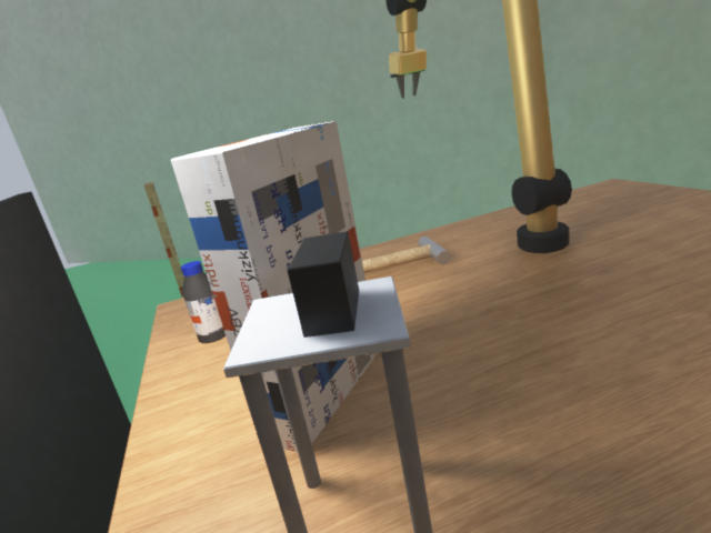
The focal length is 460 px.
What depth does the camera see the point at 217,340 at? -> ~28.4 inches
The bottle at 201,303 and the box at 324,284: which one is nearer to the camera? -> the box
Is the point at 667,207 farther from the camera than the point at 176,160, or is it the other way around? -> the point at 667,207
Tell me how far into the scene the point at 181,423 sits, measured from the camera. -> ~21.1 inches
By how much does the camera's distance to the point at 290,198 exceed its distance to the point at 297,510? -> ~4.4 inches
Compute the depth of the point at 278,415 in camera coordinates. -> ~17.6 inches
